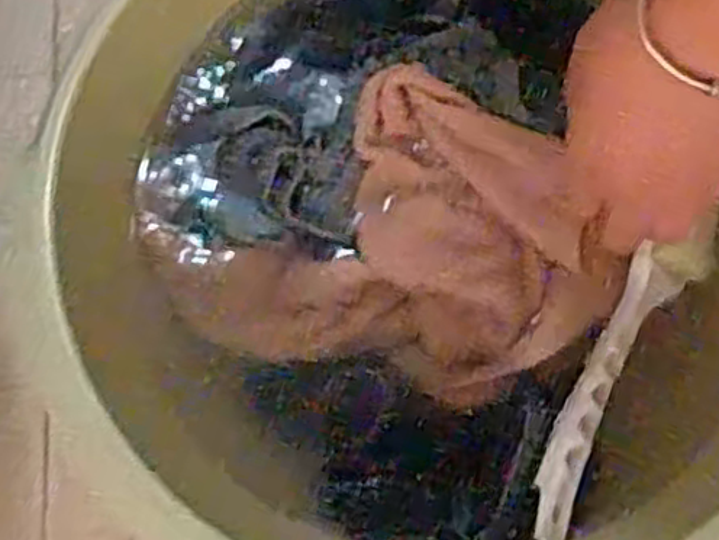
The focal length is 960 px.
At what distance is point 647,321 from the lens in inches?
18.26

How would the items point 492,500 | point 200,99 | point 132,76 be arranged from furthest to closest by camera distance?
point 132,76, point 200,99, point 492,500

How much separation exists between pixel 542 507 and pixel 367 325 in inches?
4.80

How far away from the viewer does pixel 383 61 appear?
1.621ft

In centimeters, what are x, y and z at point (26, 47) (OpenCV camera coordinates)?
(-21.4, -14.6, 63.9)

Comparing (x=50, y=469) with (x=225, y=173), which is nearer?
(x=225, y=173)

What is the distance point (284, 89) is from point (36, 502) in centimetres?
26.2

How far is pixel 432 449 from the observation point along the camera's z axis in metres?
0.46

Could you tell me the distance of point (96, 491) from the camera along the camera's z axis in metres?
0.56

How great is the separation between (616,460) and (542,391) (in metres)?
0.05

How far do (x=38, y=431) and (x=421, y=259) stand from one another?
0.787 feet

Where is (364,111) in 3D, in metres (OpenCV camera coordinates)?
(0.003, -0.082, 0.491)

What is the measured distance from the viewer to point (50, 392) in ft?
1.86

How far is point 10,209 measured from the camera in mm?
603

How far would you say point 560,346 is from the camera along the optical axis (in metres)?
0.47

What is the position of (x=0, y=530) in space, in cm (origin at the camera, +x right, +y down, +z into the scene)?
(-18.8, 13.7, 54.7)

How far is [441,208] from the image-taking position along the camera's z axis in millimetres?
481

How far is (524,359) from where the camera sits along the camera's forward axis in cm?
46.7

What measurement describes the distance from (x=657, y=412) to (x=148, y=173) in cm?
27.7

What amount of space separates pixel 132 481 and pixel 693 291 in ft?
1.07

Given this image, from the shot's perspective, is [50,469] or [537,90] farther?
[50,469]

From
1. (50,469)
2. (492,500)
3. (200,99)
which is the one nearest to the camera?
(492,500)
